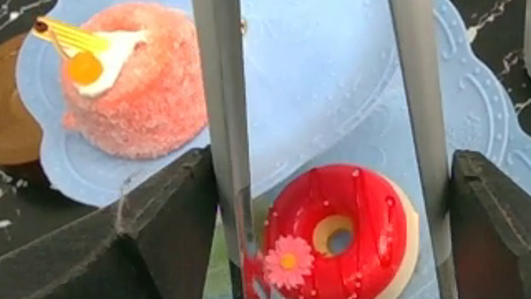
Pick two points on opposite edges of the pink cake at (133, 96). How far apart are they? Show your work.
Actual size ≈ 5.2 cm
Opposite edges: (129, 4), (137, 156)
Size in pixels = √((137 - 129)² + (156 - 4)²) = 152 px
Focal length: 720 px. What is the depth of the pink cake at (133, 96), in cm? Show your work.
Distance = focal length × actual size / size in pixels = 720 × 5.2 / 152 = 24.6 cm
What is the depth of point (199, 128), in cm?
24.4
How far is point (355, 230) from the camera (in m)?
0.298
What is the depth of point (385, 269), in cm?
29.0
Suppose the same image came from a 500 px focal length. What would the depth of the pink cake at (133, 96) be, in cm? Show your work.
Distance = focal length × actual size / size in pixels = 500 × 5.2 / 152 = 17.1 cm
